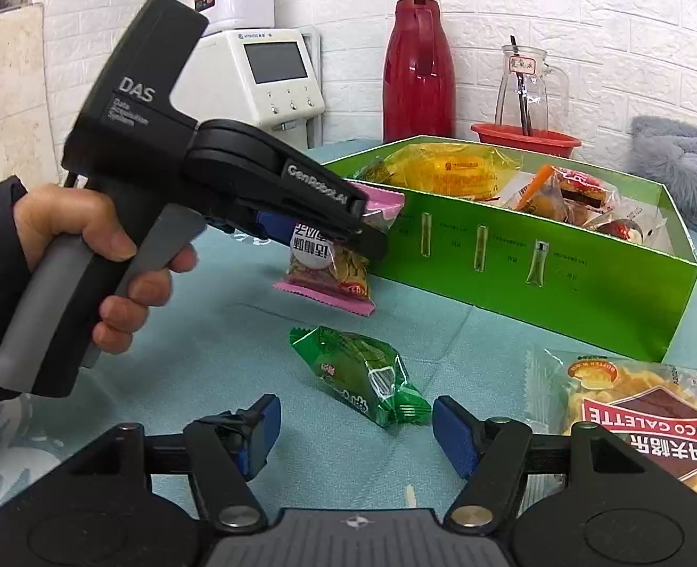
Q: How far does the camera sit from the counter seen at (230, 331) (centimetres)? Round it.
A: It's about 24 centimetres away.
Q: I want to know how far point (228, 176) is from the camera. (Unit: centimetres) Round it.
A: About 15 centimetres from the camera.
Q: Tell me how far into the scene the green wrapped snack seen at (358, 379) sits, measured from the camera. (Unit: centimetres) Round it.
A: About 16 centimetres from the camera.
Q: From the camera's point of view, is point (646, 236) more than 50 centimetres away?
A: no
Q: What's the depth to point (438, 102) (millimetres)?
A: Roughly 620 millimetres.
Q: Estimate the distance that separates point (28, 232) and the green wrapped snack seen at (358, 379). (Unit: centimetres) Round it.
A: Roughly 16 centimetres.
